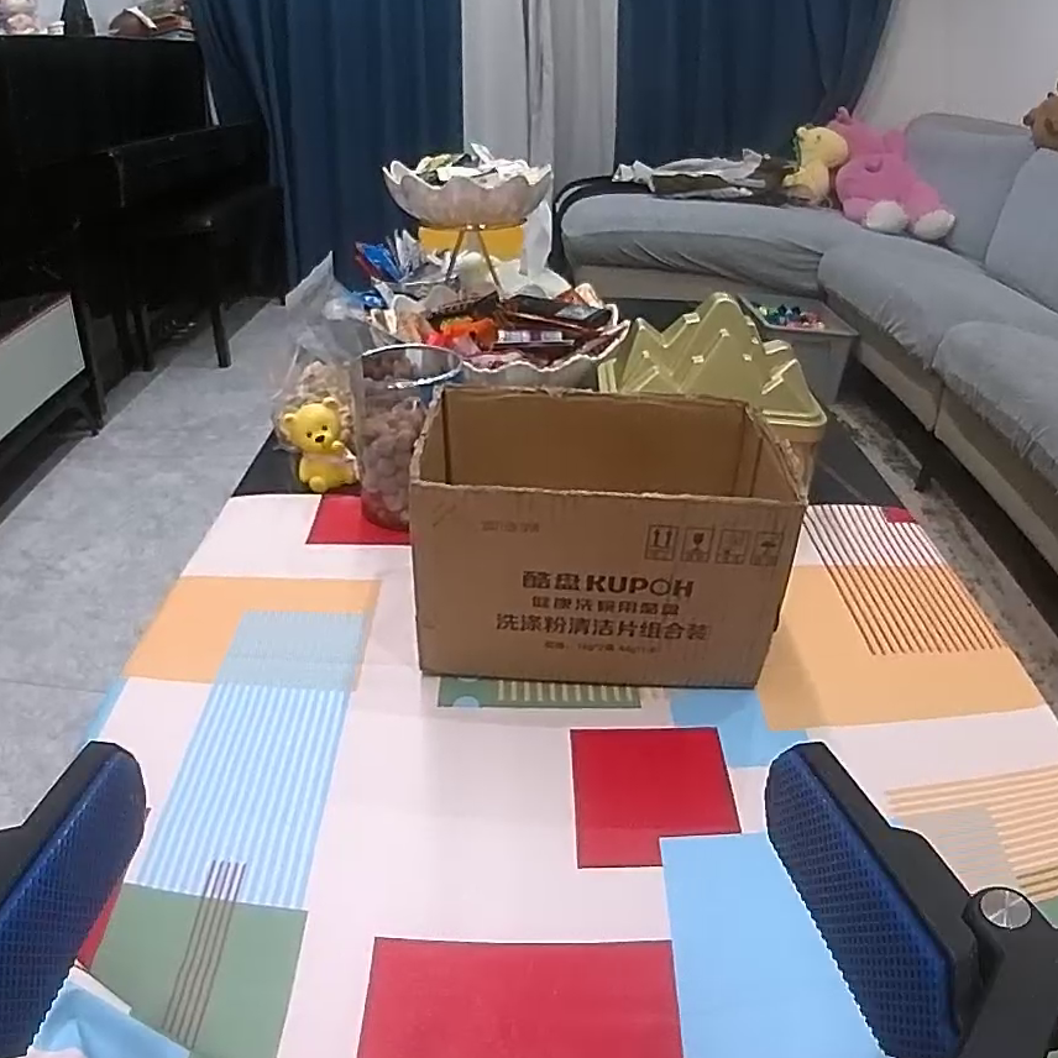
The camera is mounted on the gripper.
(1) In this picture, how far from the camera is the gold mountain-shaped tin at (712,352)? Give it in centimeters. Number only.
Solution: 61.8
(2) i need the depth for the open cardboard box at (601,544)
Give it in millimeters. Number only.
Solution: 435
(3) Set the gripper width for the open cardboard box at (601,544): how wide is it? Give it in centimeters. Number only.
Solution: 23.1
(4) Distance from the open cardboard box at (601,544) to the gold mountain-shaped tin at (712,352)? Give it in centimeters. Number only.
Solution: 28.0
